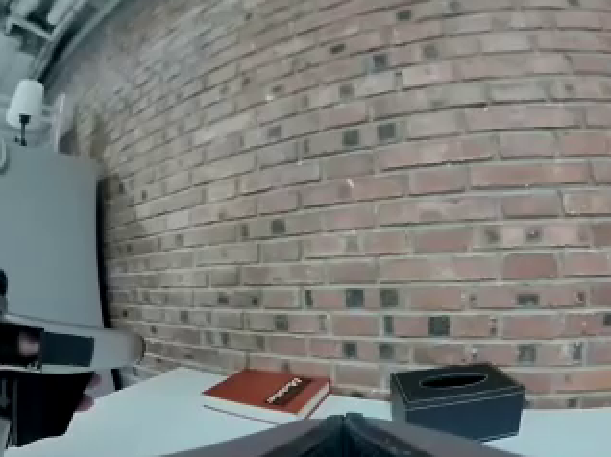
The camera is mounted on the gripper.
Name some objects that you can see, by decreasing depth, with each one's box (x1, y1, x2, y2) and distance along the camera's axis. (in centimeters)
1. red book: [204, 369, 330, 424], 55.6 cm
2. black tissue box: [390, 363, 525, 442], 39.7 cm

